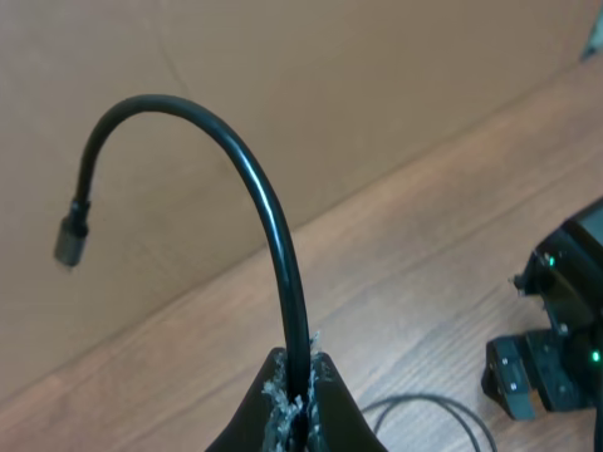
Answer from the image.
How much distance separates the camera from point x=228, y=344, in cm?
About 59.0 cm

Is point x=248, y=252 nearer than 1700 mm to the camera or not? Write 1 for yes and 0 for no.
1

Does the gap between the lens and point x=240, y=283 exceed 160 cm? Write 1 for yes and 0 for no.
0

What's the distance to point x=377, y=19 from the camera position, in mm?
About 492 mm

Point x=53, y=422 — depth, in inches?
About 23.0 in

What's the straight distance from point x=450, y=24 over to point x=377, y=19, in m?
About 0.127 m

